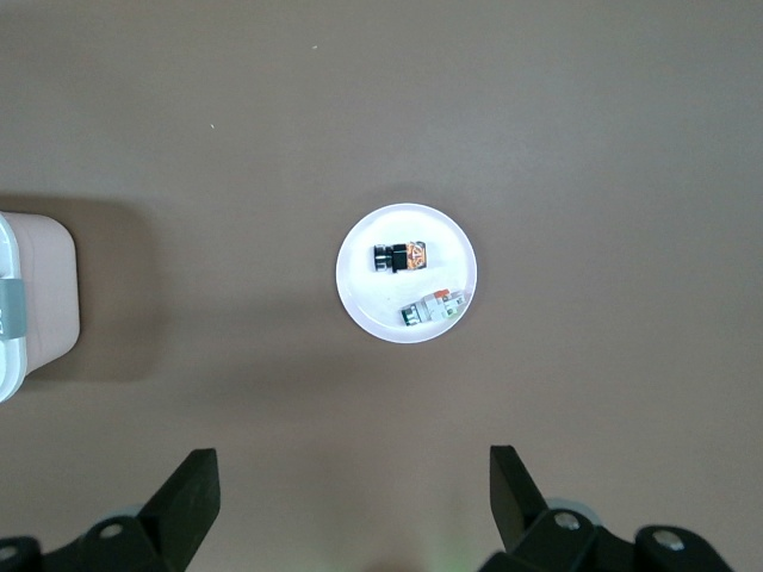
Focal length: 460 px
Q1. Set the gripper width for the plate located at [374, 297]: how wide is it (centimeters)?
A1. Around 18.6 cm, I'd say.

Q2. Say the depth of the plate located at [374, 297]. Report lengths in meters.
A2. Estimated at 0.629 m.

